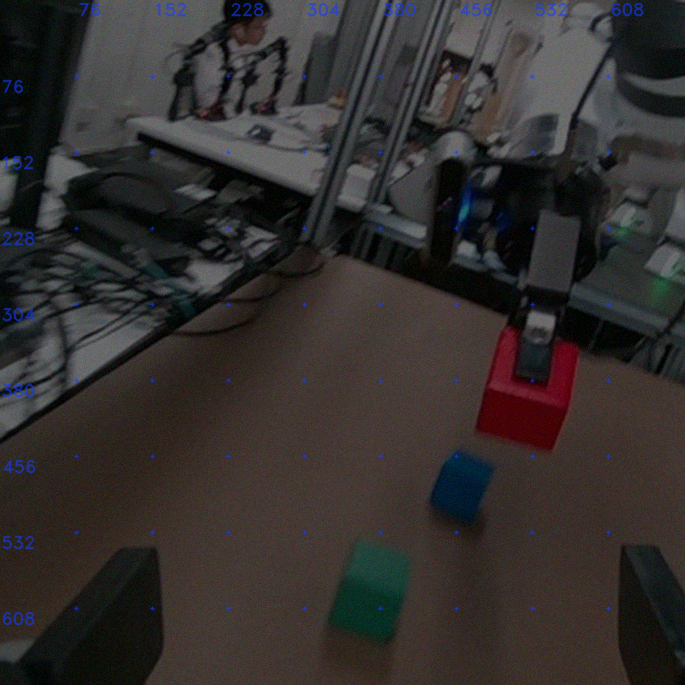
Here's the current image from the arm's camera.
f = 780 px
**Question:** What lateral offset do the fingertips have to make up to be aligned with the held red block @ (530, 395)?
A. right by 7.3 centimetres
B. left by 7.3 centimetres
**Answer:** A.

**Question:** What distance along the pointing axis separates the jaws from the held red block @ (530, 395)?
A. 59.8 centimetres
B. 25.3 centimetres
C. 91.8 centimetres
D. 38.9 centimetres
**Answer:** D.

